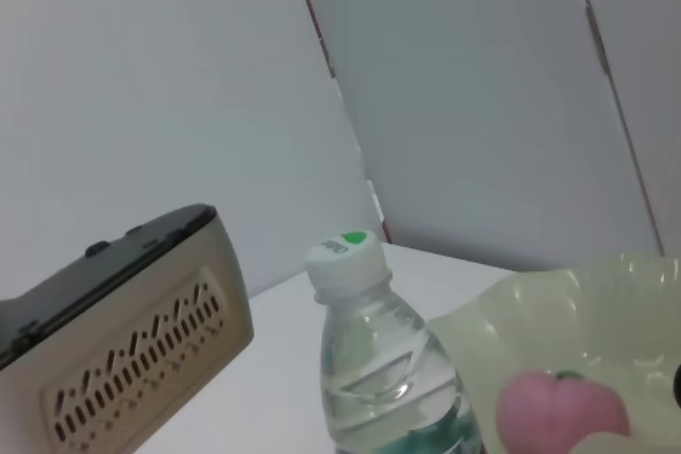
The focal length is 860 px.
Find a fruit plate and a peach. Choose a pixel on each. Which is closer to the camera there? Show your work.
Fruit plate: pixel (631, 303), depth ≈ 54.2 cm
Peach: pixel (561, 416), depth ≈ 43.1 cm
Comparison: 43.1 < 54.2
Closer: peach
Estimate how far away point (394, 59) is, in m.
0.813
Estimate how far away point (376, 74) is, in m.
0.854
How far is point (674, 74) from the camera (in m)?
0.529
